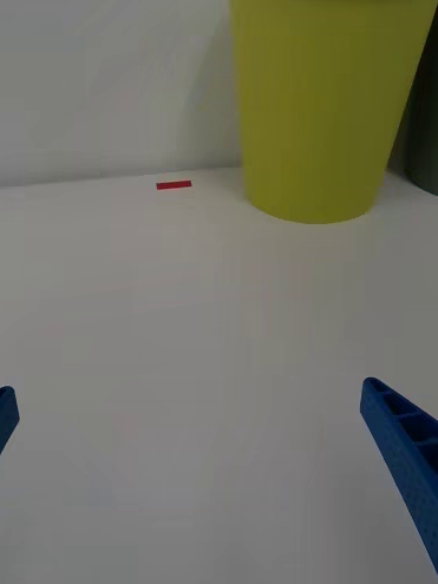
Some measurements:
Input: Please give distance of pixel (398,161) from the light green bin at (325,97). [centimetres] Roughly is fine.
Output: Approximately 26 cm
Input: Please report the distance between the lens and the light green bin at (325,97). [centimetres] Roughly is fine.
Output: Approximately 41 cm
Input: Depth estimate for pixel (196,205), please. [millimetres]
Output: Approximately 559 mm
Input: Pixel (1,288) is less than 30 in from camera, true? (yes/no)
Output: Yes
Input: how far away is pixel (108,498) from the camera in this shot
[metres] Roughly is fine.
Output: Approximately 0.27 m
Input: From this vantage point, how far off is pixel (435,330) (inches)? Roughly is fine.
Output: Approximately 15 in
